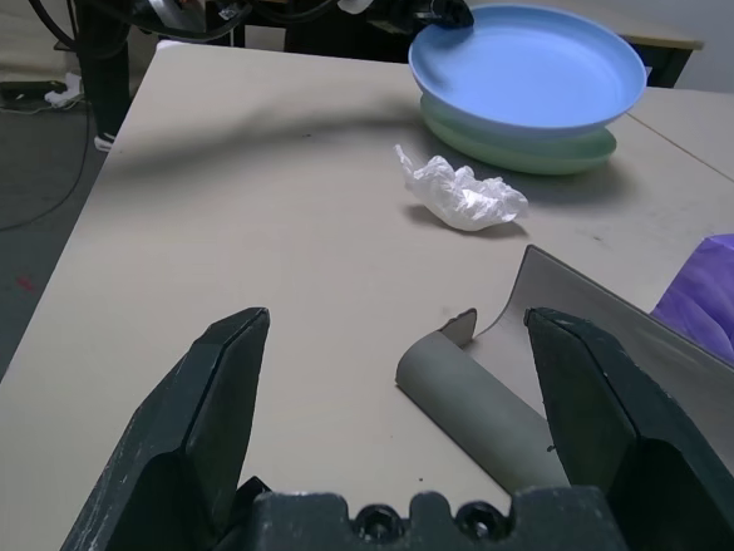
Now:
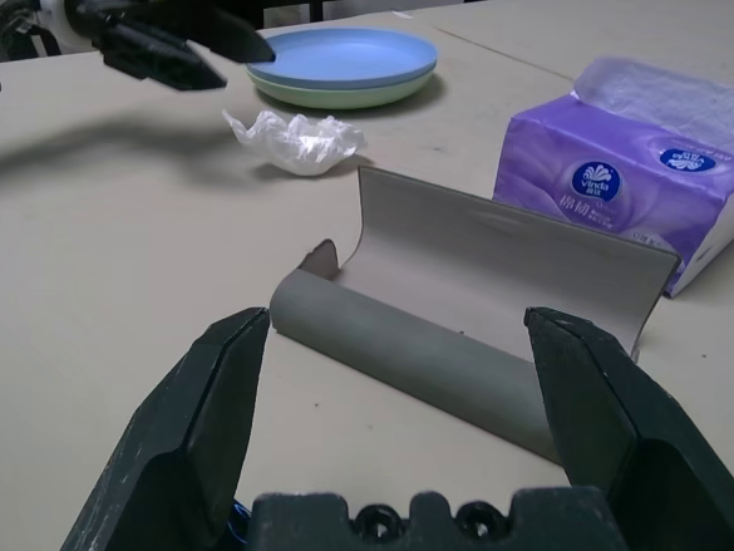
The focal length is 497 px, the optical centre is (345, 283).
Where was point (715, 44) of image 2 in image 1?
out of view
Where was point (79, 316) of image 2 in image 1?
[218, 306]
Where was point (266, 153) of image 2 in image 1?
[425, 197]
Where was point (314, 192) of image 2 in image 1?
[462, 249]
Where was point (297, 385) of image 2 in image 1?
[405, 450]
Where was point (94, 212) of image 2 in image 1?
[253, 208]
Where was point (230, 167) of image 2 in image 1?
[386, 201]
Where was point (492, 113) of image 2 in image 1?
[667, 216]
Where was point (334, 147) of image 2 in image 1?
[495, 209]
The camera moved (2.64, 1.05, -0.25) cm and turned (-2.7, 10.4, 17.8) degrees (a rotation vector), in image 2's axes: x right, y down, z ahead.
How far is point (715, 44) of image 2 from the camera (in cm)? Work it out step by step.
In image 1: out of view, so can't triangulate
Estimated depth: about 65.1 cm
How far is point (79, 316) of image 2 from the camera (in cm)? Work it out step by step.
In image 1: (218, 306)
Lens distortion: small
With the camera's turn undone = (218, 306) rotated by (2.7, -10.4, -17.8) degrees = (129, 338)
Disparity in x = 129 - 79 = 50 px
Pixels from centre = 129 - 345 = -216 px
Depth = (focal length * move right - pixels from centre * move ahead) / disparity = (497 * 2.64 - (-216) * (-0.25)) / 50 = (1312.08 - 54) / 50 = 1258.08 / 50 = 25.2 cm
